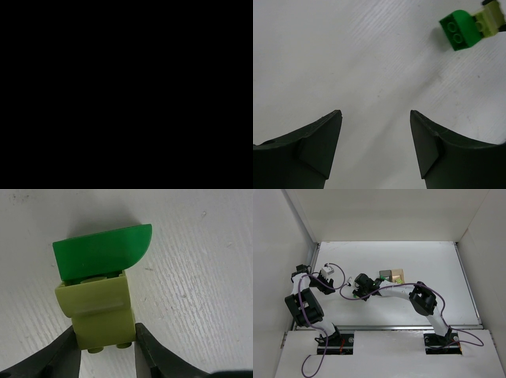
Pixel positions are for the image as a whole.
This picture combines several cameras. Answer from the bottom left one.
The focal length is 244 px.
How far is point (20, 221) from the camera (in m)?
0.14
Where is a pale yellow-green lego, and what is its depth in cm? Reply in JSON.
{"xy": [102, 317], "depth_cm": 12.5}
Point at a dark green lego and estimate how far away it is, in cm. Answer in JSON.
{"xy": [103, 256], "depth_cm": 11.9}
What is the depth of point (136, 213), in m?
0.14
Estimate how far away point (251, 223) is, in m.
0.14
